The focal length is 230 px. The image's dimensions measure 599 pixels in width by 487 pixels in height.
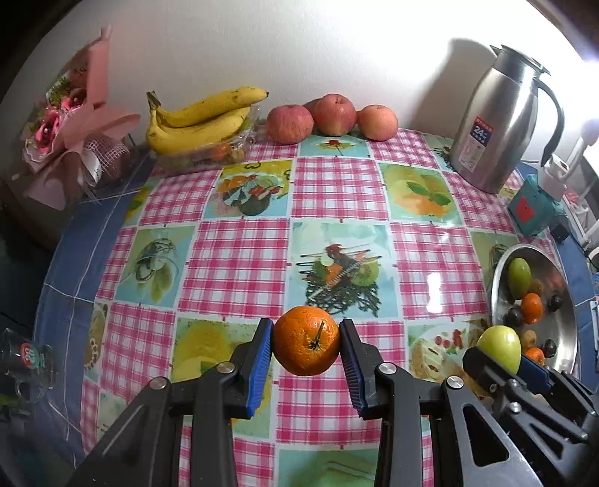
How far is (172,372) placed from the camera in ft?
0.648

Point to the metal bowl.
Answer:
(562,337)

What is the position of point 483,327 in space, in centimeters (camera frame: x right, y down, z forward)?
(21.1, 7.4, 20.1)

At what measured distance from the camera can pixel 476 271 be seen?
9.18 inches

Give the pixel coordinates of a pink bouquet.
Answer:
(71, 124)

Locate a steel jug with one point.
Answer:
(494, 127)

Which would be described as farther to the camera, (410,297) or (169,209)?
(169,209)

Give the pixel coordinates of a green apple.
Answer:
(500, 347)

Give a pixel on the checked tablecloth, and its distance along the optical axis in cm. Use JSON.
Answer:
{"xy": [240, 262], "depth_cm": 25.5}

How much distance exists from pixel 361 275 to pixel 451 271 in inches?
4.54

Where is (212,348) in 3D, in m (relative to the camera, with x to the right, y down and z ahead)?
(-0.093, 0.087, 0.211)

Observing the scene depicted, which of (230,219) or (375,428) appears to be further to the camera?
(230,219)

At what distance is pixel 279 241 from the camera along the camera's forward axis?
265 millimetres

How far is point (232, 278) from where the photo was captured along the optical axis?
0.246m

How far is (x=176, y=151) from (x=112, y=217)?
0.180m

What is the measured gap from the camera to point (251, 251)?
26.0cm

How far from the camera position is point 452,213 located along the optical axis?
0.274 meters

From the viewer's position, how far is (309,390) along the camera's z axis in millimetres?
190

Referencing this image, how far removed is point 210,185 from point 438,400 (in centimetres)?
35.9

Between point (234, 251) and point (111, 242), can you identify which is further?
point (111, 242)

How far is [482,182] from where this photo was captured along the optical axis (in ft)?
0.948

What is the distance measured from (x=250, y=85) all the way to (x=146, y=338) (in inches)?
17.23
